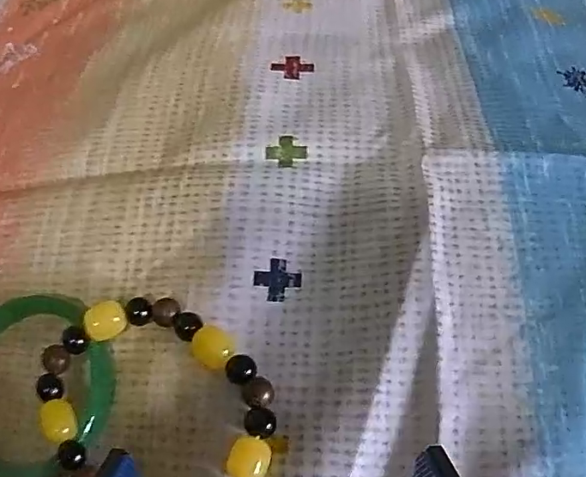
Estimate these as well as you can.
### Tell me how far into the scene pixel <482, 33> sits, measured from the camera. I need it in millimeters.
251 millimeters.

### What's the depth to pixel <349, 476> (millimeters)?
139 millimeters.

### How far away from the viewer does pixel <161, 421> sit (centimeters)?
15.4 centimeters.

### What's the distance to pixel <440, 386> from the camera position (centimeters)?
15.2 centimeters.

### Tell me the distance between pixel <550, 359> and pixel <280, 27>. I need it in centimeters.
20.5 centimeters.

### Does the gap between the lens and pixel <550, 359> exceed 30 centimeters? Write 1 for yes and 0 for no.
0

